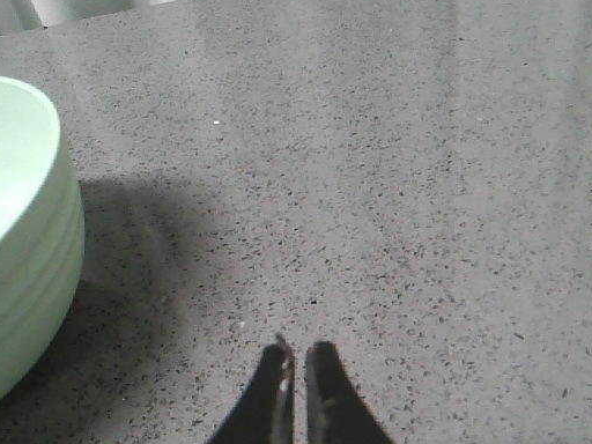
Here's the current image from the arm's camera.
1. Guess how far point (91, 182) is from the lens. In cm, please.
I'd estimate 36.8 cm.
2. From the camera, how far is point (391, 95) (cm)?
I'd estimate 38.2 cm.
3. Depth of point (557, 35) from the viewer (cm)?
I'd estimate 39.8 cm.
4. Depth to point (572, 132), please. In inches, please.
I'd estimate 12.5 in.
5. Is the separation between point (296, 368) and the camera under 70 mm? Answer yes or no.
no
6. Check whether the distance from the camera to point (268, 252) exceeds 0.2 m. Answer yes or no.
yes
